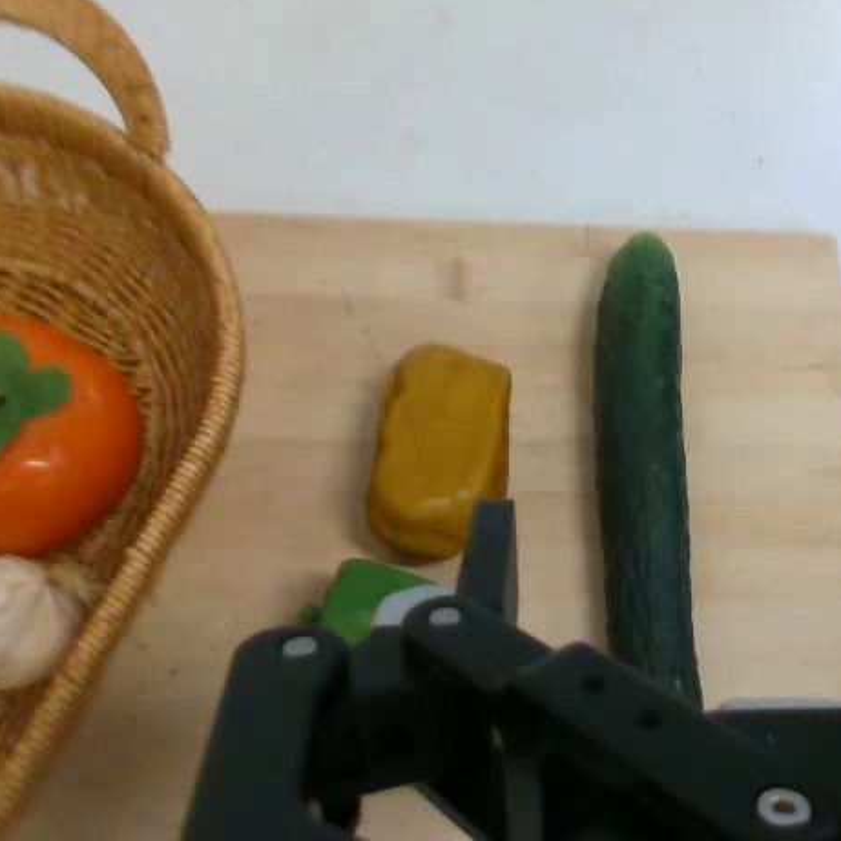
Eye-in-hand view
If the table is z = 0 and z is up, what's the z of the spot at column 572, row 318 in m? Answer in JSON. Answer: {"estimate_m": 0.016}
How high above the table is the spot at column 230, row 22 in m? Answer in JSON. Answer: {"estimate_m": 0.000}
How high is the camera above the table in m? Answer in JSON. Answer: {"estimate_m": 0.453}
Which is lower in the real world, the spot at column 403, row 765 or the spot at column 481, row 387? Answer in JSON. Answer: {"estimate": "spot at column 481, row 387"}
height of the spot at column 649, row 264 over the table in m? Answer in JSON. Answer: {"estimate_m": 0.050}
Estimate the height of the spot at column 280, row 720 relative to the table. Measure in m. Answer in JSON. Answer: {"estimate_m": 0.334}
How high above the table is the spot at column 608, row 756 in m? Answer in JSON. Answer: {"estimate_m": 0.347}
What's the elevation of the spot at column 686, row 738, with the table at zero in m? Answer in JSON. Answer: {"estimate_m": 0.348}
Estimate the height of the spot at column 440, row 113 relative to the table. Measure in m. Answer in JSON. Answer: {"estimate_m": 0.000}
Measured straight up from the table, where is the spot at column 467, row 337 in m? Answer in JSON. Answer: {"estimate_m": 0.015}
